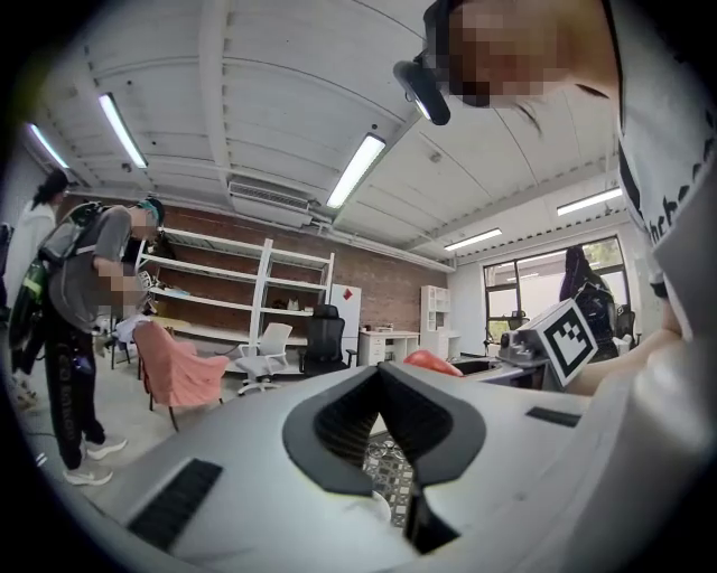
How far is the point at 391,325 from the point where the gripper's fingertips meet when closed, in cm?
342.9

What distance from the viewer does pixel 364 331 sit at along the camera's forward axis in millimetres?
2899

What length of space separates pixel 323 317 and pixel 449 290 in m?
3.850

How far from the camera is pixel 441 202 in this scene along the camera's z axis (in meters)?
2.343

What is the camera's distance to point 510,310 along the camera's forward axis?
3.339 metres

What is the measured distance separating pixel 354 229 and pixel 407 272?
1582 mm

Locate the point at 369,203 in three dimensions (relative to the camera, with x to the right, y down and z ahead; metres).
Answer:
(-0.006, -1.268, 2.535)

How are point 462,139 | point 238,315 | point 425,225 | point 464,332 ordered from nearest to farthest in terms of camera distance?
point 462,139
point 238,315
point 425,225
point 464,332

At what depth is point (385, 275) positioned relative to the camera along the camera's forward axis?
11.986 ft

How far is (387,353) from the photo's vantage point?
3.178 metres

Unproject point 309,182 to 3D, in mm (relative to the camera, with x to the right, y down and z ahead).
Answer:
(-828, -1392, 2082)

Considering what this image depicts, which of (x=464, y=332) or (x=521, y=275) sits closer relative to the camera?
(x=521, y=275)

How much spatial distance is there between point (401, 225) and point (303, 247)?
1870mm

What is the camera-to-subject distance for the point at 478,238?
2.590 m

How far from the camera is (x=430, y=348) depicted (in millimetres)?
3540

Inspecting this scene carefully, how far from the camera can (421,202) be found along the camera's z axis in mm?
2396

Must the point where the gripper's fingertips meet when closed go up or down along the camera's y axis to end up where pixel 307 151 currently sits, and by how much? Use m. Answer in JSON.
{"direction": "up", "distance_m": 1.540}

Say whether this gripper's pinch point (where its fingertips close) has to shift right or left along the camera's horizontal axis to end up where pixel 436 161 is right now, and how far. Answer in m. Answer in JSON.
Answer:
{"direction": "right", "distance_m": 0.762}

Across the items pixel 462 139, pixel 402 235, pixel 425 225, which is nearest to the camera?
pixel 462 139

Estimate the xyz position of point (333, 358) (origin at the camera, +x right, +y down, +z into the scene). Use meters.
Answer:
(-0.435, 0.913, 1.918)

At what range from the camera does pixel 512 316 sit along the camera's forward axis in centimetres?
307.0

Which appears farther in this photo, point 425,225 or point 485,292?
point 485,292

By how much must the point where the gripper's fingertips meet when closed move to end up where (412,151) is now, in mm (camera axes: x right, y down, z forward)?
(466, -1503, 1453)

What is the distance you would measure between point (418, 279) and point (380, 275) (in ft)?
3.704

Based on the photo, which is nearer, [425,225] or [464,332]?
[425,225]

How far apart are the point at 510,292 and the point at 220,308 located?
5746 mm

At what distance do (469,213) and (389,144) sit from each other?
72.90 inches
